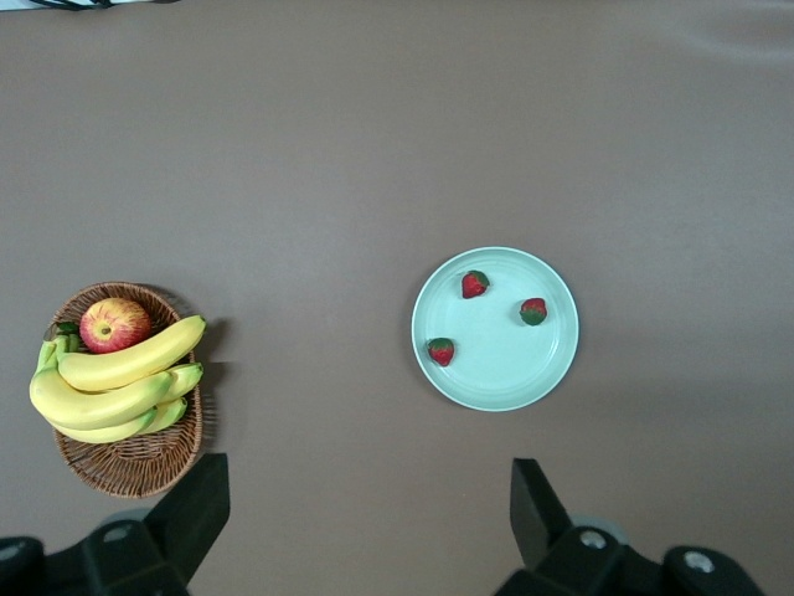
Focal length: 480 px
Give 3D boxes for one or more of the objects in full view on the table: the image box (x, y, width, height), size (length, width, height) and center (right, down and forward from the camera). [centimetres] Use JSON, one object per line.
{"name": "turquoise plate", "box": [412, 247, 166, 165], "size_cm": [19.4, 19.3, 1.9], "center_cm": [11.8, 3.8, 59.2]}

